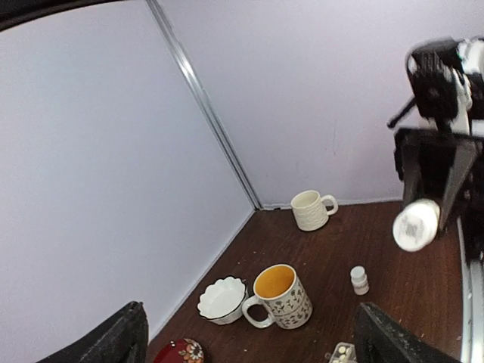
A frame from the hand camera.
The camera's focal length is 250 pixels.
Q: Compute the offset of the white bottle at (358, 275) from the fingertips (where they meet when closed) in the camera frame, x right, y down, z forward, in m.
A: (0.213, 0.116, 0.353)
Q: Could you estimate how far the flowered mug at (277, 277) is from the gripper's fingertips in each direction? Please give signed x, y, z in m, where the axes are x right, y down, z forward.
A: (0.059, 0.130, 0.407)
